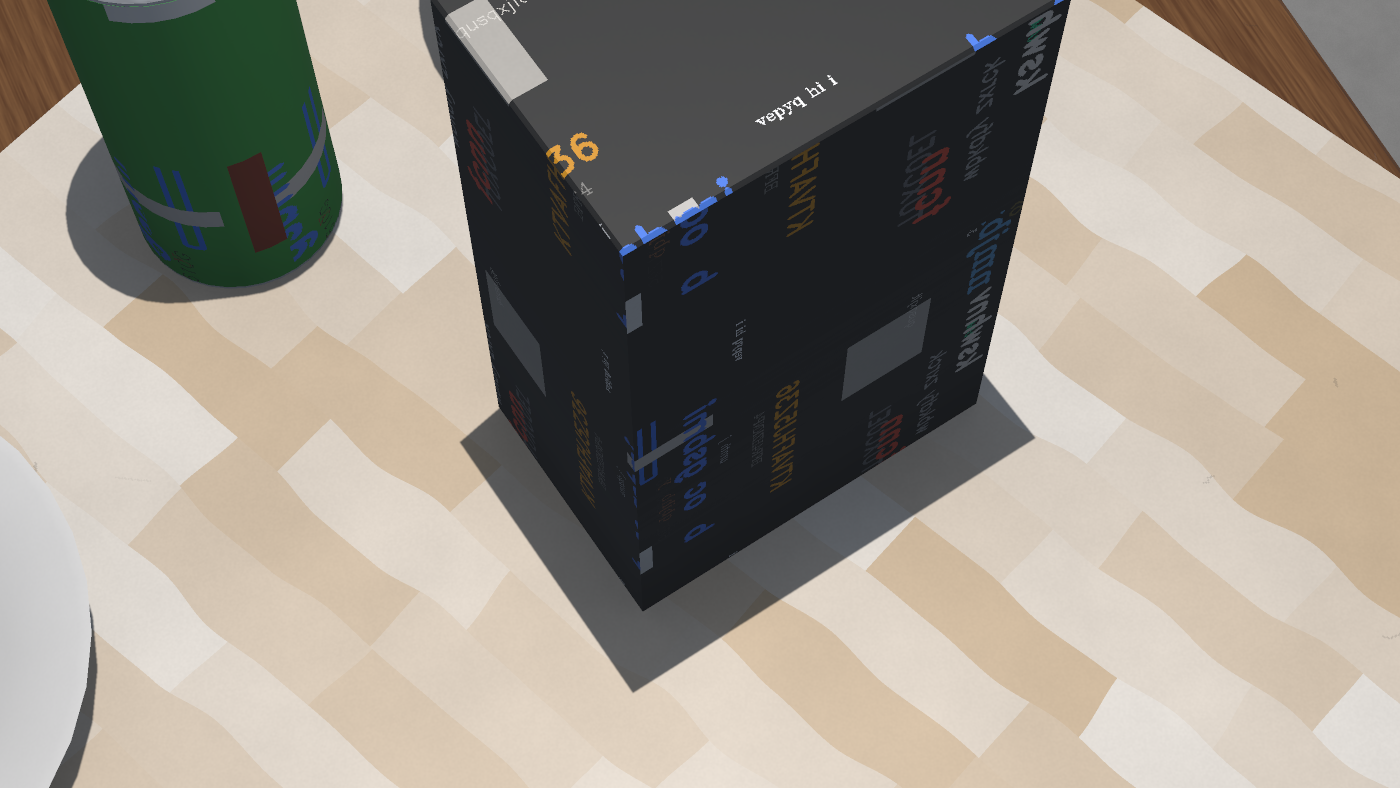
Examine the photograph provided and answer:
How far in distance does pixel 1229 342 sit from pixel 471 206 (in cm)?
21.3

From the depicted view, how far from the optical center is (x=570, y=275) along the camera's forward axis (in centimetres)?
48.0

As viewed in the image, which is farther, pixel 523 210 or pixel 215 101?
pixel 215 101

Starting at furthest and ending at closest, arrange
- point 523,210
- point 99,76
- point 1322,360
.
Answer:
point 1322,360 > point 99,76 > point 523,210

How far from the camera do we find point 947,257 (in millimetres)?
531

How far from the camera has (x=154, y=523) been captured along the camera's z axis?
608mm

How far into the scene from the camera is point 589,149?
0.447 meters

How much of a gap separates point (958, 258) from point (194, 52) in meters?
0.172

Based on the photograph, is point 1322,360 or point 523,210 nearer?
point 523,210

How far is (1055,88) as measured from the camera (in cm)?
66.4

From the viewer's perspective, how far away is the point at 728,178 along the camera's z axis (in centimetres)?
44.4

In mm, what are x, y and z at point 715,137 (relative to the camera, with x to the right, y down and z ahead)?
(3, -46, 448)

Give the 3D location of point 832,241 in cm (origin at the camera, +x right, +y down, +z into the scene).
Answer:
(2.6, -3.0, 48.8)

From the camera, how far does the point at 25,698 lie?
57.5 centimetres

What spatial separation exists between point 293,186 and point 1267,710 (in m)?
0.266

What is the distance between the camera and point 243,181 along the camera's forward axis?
1.932ft

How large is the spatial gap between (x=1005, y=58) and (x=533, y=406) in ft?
0.537

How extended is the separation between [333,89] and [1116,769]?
272mm

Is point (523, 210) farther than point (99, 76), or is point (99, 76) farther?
point (99, 76)

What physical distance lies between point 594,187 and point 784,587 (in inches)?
7.20

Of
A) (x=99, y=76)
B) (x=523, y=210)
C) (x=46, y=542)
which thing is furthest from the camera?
(x=46, y=542)

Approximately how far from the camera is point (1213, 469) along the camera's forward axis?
61.5 centimetres

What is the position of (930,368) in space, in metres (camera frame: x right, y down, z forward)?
(0.054, -0.006, 0.581)
